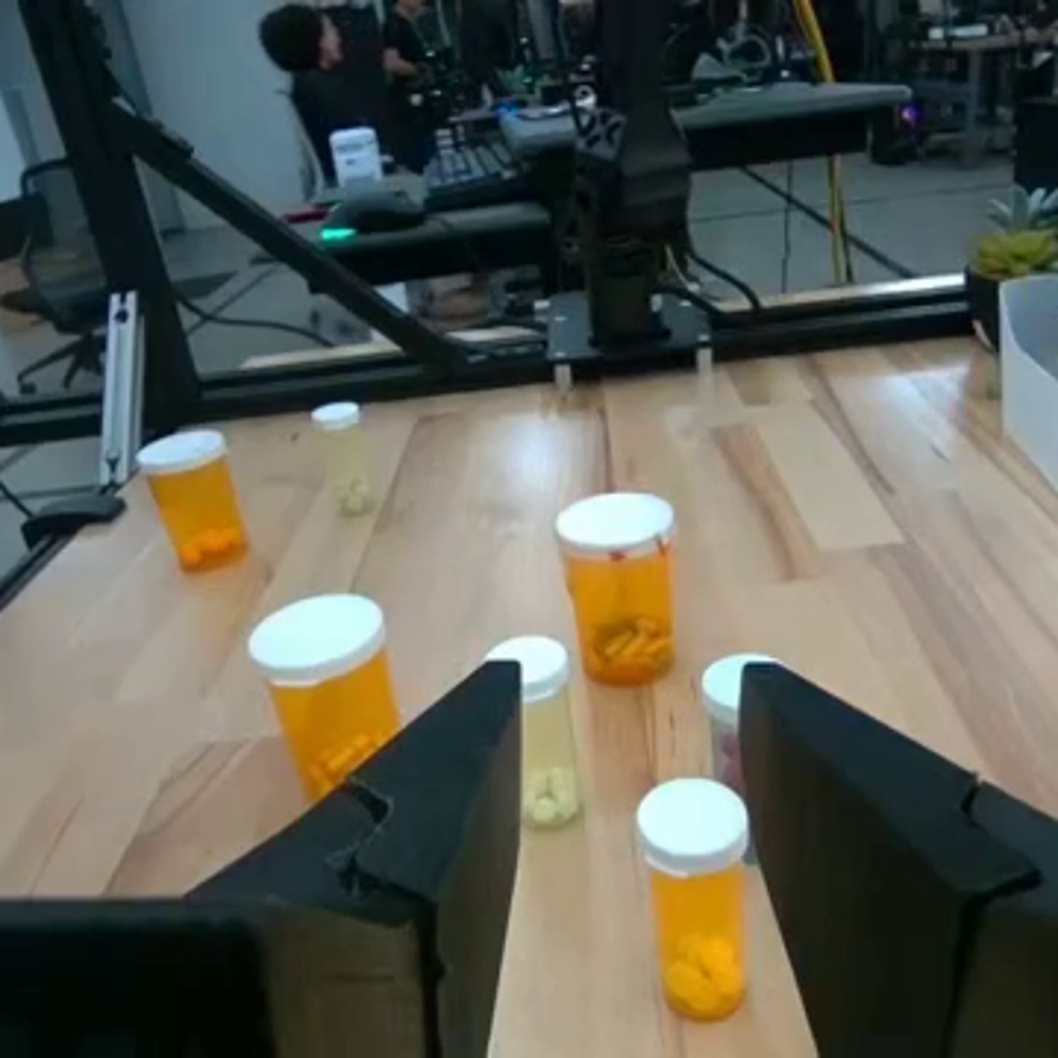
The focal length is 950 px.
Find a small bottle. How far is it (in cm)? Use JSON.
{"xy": [339, 415], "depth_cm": 54.4}
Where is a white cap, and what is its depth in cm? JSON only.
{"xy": [692, 812], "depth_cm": 23.0}
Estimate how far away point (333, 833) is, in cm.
6.5
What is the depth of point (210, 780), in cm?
34.9
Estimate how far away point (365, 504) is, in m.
0.56
